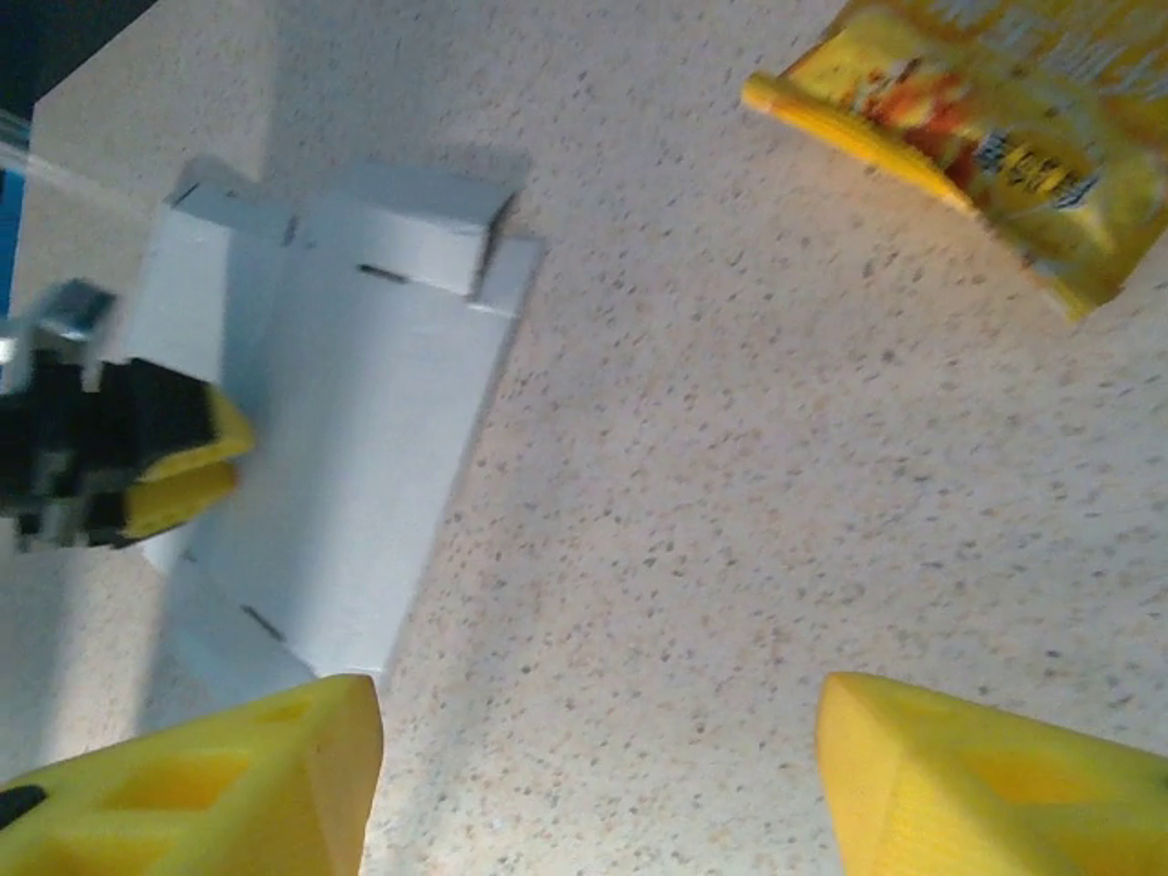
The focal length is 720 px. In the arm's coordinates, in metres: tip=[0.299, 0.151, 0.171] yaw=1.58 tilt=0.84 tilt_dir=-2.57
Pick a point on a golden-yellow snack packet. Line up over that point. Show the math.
Golden-yellow snack packet: pixel (995, 128)
Going straight down, the gripper lands at: (856, 647)
Error right in the image: about 0.058 m
Error up in the image: about 0.140 m
Image right, in the arm's axes = (cos(yaw), sin(yaw)) = (cos(1.58), sin(1.58)) = (-0.009, 1.000)
Image up, in the arm's axes = (-sin(yaw), cos(yaw)) = (-1.000, -0.009)
Move = error right * image right + error up * image up = 0.058 * (-0.009, 1.000) + 0.140 * (-1.000, -0.009) = (-0.141, 0.057) m
Target = tip + move = (0.299, 0.151) + (-0.141, 0.057) = (0.158, 0.208) m
Distance to move = sqrt((-0.141)^2 + 0.057^2) = 0.152 m
Lined up to begin with (within 0.02 m)? 0.152 >= 0.02, so no
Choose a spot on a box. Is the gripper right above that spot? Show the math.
Box: pixel (375, 411)
Going straight down, the gripper lands at: (856, 647)
Error right in the image: about -0.222 m
Error up in the image: about 0.110 m
Image right, in the arm's axes = (cos(yaw), sin(yaw)) = (cos(1.58), sin(1.58)) = (-0.009, 1.000)
Image up, in the arm's axes = (-sin(yaw), cos(yaw)) = (-1.000, -0.009)
Move = error right * image right + error up * image up = -0.222 * (-0.009, 1.000) + 0.110 * (-1.000, -0.009) = (-0.108, -0.223) m
Target = tip + move = (0.299, 0.151) + (-0.108, -0.223) = (0.191, -0.072) m
Distance to move = sqrt((-0.108)^2 + (-0.223)^2) = 0.248 m
Lined up (within 0.02 m)? 0.248 >= 0.02, so no
